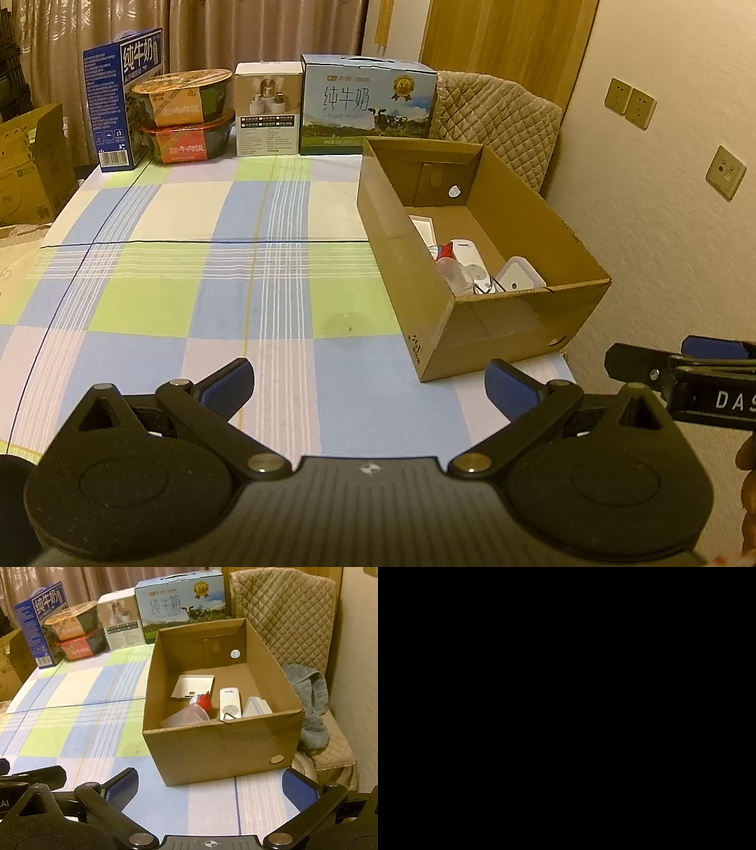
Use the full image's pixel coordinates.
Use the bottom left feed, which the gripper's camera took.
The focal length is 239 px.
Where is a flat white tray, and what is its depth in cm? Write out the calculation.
Position in the image: (193, 686)
Edges: (174, 688), (212, 688)
Span in the image = 212 − 174 = 38 px
Real span ≈ 9.1 cm
Depth = focal length × real span ÷ span in the image = 239 × 9.1 ÷ 38 = 57.2 cm
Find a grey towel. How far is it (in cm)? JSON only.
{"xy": [313, 704], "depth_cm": 89.9}
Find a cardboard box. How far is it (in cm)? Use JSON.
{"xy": [220, 748], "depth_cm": 31.9}
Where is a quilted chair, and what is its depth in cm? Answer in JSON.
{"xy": [290, 622], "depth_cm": 82.3}
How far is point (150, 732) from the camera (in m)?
0.289
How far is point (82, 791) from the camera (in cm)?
7.9
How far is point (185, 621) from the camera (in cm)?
72.0
